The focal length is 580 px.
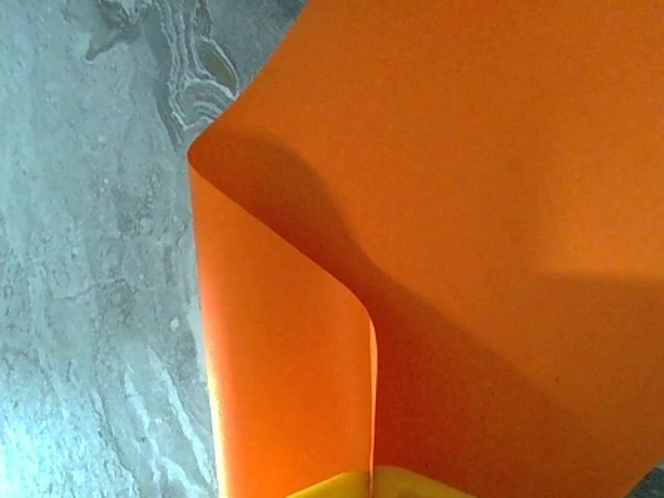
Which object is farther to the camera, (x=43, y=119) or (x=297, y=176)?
(x=43, y=119)

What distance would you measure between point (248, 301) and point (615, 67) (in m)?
0.069

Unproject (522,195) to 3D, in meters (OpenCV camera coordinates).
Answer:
(0.028, -0.008, 0.086)

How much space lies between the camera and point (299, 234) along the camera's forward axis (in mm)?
102

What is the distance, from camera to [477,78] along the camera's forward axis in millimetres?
90

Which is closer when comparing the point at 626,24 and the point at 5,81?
the point at 626,24

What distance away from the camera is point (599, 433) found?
79 millimetres

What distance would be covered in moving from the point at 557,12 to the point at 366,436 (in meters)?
0.071

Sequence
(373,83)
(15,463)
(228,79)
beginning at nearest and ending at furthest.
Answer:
(373,83)
(228,79)
(15,463)

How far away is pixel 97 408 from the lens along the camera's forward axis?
13.8 centimetres

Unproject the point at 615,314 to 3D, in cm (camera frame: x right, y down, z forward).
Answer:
(4.0, 0.9, 7.9)

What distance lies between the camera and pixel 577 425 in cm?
8.0

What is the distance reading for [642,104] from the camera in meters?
0.078

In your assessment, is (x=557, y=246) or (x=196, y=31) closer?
(x=557, y=246)

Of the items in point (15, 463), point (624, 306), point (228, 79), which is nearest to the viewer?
point (624, 306)

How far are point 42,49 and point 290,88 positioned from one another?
9.1cm

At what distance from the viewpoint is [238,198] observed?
0.358 feet

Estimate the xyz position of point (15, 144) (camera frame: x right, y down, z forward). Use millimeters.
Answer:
(-85, -28, 163)

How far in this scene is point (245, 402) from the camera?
0.341 ft

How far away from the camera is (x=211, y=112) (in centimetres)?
12.9

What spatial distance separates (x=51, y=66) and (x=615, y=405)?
0.155m

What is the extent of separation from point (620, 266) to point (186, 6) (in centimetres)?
10.9

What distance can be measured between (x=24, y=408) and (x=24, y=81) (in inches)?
3.44
